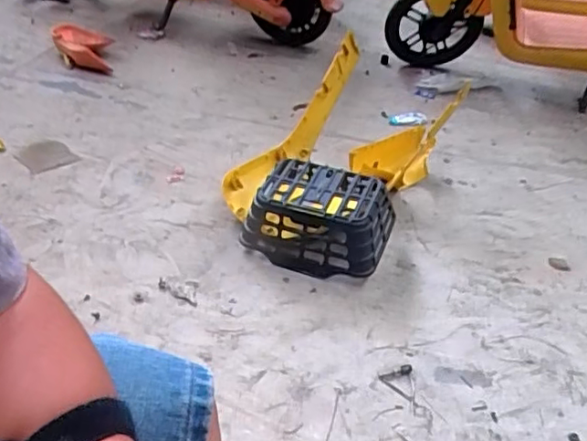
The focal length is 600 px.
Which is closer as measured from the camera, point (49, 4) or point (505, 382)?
point (505, 382)

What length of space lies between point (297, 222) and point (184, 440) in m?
0.93

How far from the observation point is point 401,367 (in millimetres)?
1100

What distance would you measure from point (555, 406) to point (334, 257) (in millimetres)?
511

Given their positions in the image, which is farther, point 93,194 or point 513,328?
point 93,194

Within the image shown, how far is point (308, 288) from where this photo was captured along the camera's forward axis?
126.0cm

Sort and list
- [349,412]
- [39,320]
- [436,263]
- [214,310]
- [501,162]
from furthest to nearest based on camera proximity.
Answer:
[501,162] → [436,263] → [214,310] → [349,412] → [39,320]

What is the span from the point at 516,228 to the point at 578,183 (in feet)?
1.40

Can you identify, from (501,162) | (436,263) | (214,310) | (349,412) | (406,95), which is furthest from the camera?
(406,95)

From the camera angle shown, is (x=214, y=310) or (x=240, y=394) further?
(x=214, y=310)

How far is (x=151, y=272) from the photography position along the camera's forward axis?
1.24 metres

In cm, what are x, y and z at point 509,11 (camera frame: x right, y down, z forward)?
(83.9, -80.9, 233.8)

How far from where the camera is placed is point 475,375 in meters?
1.10

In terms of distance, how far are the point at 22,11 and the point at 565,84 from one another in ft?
6.98

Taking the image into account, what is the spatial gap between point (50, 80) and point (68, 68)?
10.2 cm

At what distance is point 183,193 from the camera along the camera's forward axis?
4.955 ft

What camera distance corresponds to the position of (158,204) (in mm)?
1463

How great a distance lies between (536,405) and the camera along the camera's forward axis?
105.7 centimetres

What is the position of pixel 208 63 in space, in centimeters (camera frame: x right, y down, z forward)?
(-29.6, -54.8, 211.9)

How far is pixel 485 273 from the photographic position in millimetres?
1381

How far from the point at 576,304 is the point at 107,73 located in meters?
1.56

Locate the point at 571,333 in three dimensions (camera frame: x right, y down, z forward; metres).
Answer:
(0.575, 0.235, 1.223)

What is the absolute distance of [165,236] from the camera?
135.3 centimetres
